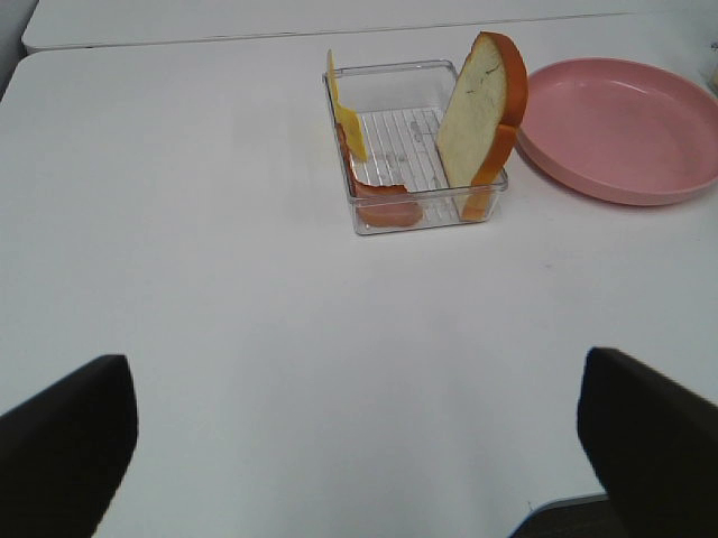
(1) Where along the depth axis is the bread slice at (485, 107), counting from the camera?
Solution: About 44 centimetres.
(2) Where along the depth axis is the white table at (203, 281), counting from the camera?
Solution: About 45 centimetres.
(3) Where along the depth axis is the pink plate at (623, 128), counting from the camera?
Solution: About 57 centimetres.
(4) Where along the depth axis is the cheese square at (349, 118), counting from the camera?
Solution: About 55 centimetres.
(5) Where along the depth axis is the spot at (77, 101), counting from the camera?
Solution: About 60 centimetres.
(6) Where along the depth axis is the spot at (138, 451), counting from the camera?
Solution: About 36 centimetres.
